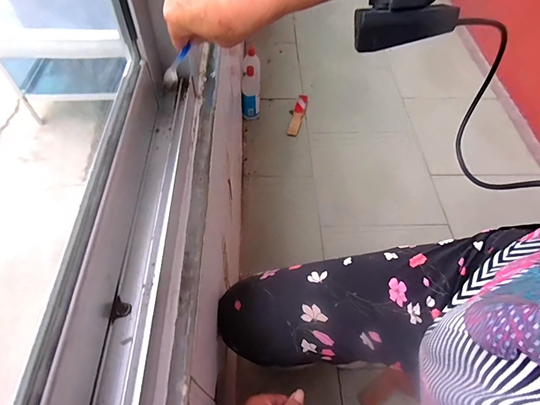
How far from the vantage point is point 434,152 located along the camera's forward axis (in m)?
1.281

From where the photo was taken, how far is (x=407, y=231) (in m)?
1.059

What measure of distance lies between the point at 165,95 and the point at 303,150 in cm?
83.3

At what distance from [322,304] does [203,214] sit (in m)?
0.195

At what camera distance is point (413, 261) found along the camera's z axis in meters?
0.473

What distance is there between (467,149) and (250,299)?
3.563ft

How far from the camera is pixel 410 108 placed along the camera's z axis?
1360 mm

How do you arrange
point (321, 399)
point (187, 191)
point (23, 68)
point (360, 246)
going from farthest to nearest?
point (23, 68), point (360, 246), point (321, 399), point (187, 191)

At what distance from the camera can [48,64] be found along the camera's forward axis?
1.520 m

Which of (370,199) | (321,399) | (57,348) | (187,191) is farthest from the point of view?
(370,199)

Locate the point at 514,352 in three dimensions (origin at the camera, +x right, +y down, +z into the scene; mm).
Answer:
(173, 106, 246)

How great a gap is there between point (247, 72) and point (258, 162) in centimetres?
30.8

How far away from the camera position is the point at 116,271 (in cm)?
31.3

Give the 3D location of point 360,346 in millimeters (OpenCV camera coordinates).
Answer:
(120, 190, 462)

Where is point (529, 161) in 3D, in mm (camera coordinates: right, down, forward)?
(917, -146, 1232)

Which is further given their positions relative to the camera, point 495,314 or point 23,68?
point 23,68

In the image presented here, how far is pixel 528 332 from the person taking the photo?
22.9cm

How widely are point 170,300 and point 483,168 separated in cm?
120.2

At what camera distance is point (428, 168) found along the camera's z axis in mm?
1248

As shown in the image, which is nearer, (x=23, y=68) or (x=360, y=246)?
(x=360, y=246)

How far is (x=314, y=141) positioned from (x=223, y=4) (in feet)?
3.359

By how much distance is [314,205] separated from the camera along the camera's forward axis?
1111mm

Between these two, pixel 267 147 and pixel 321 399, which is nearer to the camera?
pixel 321 399
